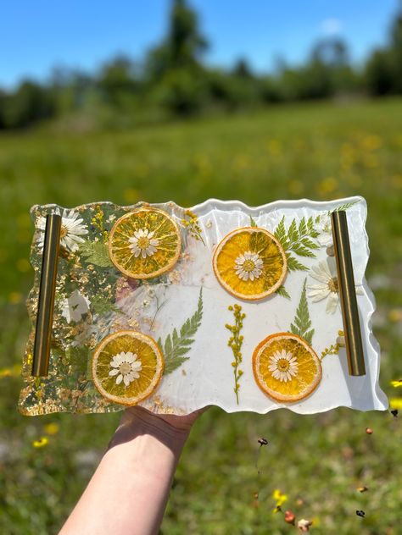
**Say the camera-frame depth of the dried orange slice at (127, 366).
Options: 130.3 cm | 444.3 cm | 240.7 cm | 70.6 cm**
70.6 cm

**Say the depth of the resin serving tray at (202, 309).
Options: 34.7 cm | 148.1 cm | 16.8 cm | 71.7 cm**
71.7 cm

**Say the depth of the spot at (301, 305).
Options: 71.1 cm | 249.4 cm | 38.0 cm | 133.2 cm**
71.1 cm

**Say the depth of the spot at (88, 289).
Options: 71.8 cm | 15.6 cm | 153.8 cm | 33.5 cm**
71.8 cm

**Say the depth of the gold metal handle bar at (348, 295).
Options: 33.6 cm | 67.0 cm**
67.0 cm

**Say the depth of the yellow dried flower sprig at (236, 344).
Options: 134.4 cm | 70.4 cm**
70.4 cm

